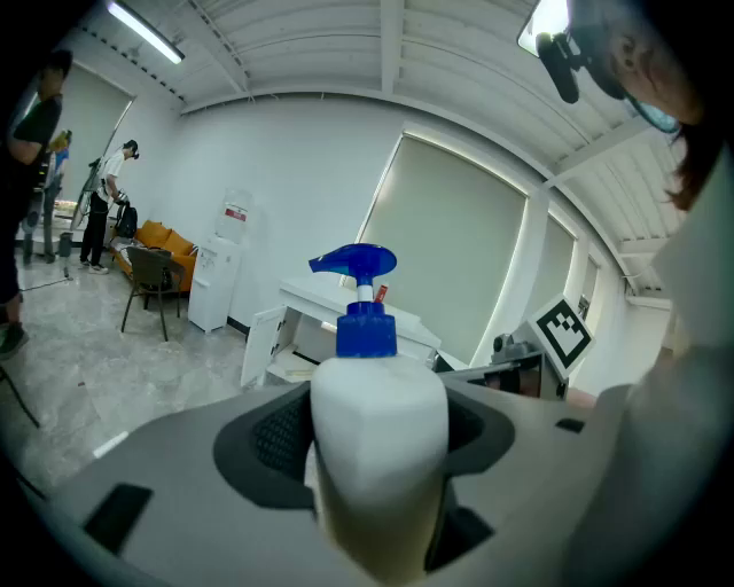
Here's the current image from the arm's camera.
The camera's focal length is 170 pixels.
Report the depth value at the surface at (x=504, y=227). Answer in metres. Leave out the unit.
1.549
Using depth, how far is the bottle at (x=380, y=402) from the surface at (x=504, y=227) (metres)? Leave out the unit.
2.252
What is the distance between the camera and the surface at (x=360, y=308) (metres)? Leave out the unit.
0.099
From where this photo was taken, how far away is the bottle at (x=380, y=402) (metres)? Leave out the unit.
0.073
